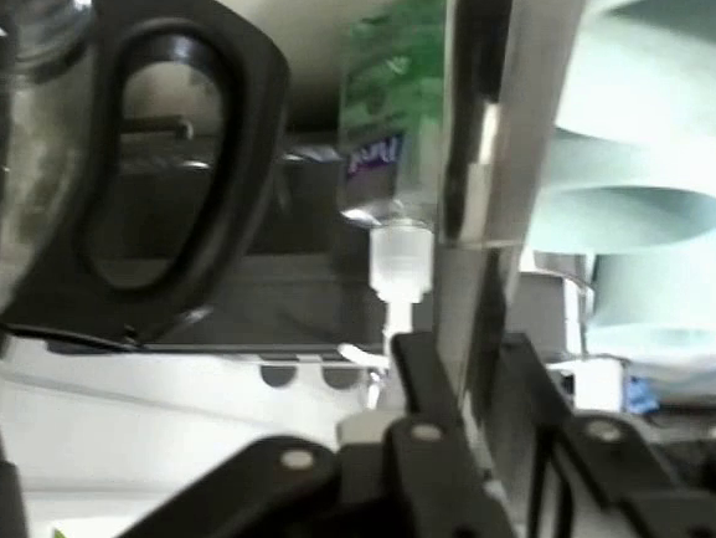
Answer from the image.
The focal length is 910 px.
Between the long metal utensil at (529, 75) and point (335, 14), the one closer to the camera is the long metal utensil at (529, 75).
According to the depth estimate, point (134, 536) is 0.103 m from the camera.
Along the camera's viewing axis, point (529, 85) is 0.134 m out.
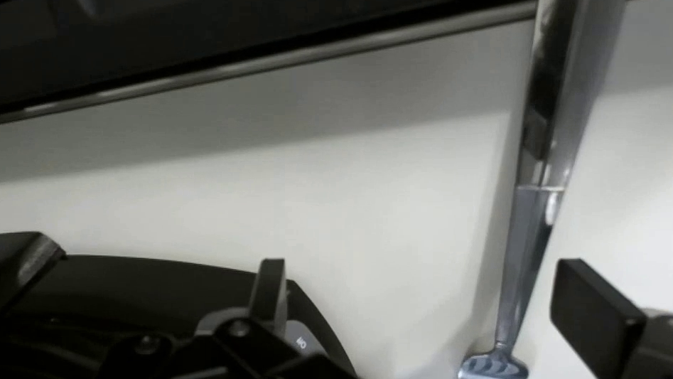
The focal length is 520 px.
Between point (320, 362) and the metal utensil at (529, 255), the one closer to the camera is point (320, 362).
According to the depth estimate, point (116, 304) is 0.206 m from the camera.
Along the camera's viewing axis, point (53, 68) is 0.148 m out.
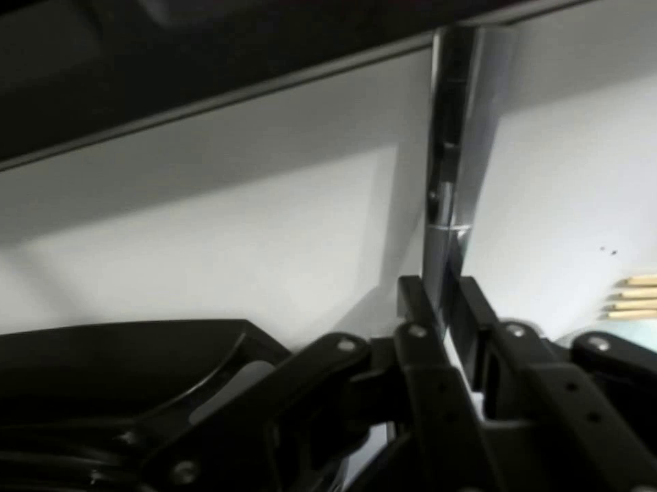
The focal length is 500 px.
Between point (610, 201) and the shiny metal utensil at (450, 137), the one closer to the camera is the shiny metal utensil at (450, 137).
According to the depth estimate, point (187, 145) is 0.150 m from the camera.
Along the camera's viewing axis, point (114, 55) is 0.097 m out.
